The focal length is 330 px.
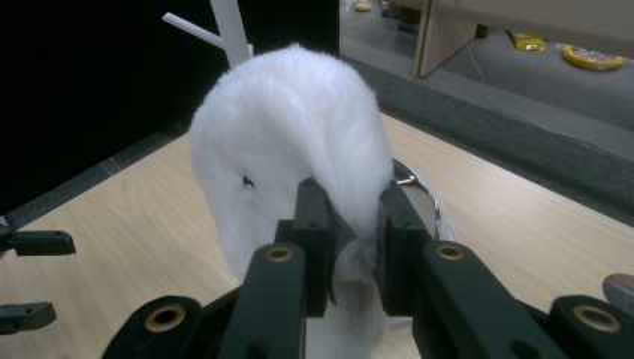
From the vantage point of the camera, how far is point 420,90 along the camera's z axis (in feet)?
5.52

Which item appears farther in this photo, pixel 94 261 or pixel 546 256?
pixel 94 261

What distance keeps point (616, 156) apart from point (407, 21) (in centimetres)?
141.7

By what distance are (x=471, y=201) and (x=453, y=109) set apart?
51.94 inches

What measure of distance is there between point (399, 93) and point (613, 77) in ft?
3.53

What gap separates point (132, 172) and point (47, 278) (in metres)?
0.16

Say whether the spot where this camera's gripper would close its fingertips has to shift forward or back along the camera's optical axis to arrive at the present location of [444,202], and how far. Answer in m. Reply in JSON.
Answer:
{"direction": "forward", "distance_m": 0.270}

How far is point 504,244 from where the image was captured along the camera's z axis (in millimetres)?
339

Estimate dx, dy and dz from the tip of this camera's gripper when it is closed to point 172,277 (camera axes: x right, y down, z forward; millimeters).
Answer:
(-160, 97, 229)

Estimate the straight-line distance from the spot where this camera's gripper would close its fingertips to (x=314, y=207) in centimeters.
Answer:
3.1

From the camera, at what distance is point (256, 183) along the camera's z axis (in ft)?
0.38

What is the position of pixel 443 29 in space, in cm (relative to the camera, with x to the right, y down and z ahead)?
(64.9, -76.8, 165.3)

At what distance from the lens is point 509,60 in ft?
5.96

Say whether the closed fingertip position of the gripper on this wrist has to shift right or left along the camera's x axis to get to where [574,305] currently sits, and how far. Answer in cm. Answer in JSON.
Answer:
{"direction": "right", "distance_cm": 3.5}

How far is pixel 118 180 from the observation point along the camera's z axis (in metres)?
0.45

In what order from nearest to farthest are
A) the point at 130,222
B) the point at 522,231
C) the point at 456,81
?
the point at 522,231 → the point at 130,222 → the point at 456,81

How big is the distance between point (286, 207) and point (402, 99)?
5.401 ft

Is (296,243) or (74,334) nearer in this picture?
(296,243)

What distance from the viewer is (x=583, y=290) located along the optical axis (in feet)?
0.99

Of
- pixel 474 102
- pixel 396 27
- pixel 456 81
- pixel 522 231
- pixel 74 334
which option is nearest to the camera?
pixel 74 334

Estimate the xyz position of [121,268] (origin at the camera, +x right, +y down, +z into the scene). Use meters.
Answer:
(-0.213, 0.098, 0.353)

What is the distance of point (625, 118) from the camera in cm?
142.1

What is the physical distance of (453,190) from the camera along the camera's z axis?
394 millimetres

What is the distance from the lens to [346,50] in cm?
203.0

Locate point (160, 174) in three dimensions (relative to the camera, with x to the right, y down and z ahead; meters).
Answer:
(-0.215, -0.007, 0.449)

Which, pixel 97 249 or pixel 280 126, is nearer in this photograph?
pixel 280 126

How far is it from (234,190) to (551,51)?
7.596 ft
